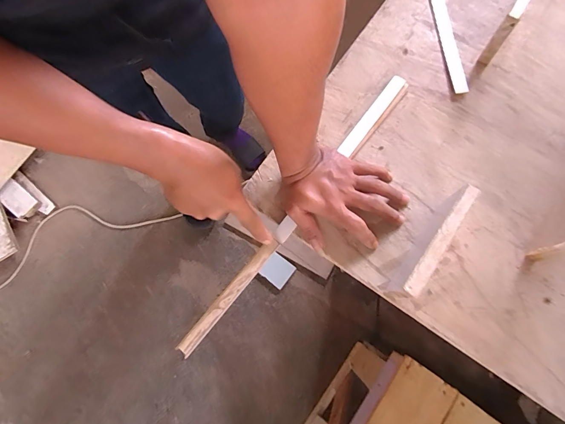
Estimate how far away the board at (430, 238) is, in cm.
40.6
